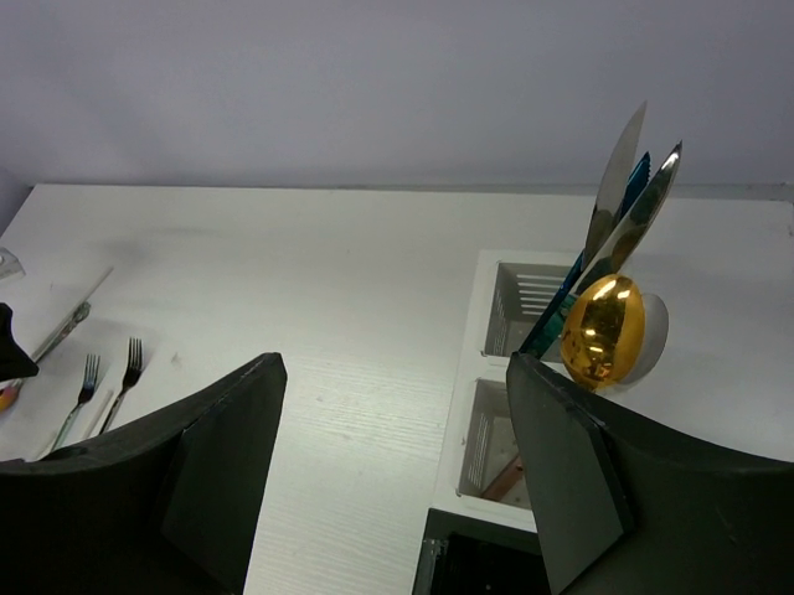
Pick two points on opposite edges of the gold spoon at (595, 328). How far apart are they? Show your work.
Actual size ~ 4.3 cm
Opposite edges: (567, 317), (642, 347)
Size in pixels = sqrt((642 - 567)**2 + (347 - 317)**2) = 81 px
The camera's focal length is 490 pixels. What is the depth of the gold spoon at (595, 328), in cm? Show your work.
Distance from the camera = focal length * actual size / size in pixels = 490 * 4.3 / 81 = 26.0 cm
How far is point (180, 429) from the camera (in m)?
0.086
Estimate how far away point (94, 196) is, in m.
0.791
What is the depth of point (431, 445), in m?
0.446
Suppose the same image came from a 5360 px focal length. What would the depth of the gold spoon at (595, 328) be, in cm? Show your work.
Distance from the camera = focal length * actual size / size in pixels = 5360 * 4.3 / 81 = 284.5 cm
